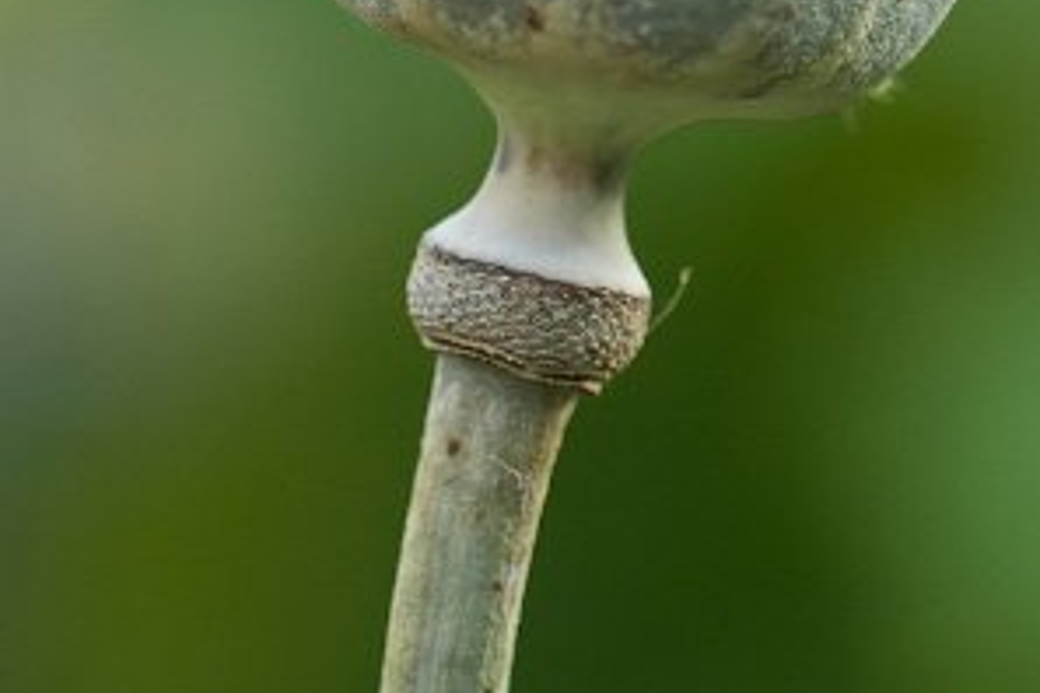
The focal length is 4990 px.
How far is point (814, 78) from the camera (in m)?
0.277
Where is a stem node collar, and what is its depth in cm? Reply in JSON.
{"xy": [527, 320], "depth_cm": 28.3}
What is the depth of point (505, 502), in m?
0.282
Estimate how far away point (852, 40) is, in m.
0.277
